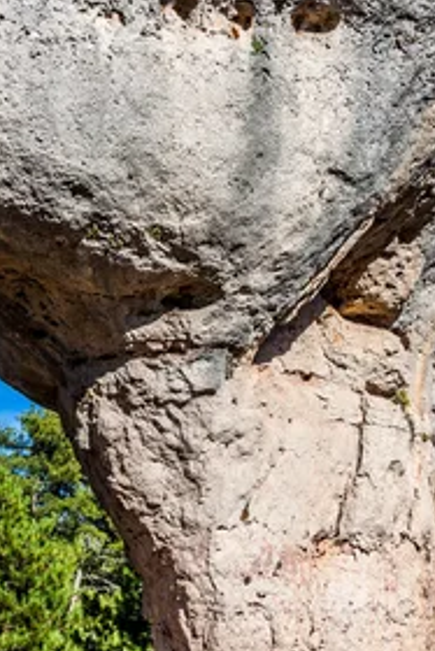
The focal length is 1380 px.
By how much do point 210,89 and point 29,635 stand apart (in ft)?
27.6

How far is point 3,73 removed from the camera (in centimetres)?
938

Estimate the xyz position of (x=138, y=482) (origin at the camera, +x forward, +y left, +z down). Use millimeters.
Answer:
(10297, 593, 1176)

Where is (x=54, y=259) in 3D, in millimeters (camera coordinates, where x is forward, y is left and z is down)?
(9906, 1175, -479)

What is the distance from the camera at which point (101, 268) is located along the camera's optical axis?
9.86 meters

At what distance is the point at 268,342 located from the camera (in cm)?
1080

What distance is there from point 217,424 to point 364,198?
2010 millimetres

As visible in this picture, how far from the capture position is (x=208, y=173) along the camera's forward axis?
9633 mm

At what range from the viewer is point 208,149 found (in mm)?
9625

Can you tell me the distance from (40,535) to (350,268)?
7.30 metres

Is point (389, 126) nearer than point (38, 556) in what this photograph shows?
Yes

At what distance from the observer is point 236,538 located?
1019cm

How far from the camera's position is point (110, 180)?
373 inches

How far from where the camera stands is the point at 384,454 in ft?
36.3

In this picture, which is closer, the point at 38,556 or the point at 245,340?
the point at 245,340

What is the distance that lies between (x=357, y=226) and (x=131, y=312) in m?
1.85

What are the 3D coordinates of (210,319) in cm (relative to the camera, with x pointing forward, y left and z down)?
(1016, 5, -4)

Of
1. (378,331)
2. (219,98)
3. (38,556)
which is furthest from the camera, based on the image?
(38,556)

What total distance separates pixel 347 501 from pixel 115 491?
184 centimetres

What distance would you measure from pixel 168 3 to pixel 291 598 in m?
4.48

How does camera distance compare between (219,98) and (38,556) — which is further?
(38,556)

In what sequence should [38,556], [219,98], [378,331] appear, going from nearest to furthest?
[219,98], [378,331], [38,556]

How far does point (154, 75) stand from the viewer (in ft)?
31.3
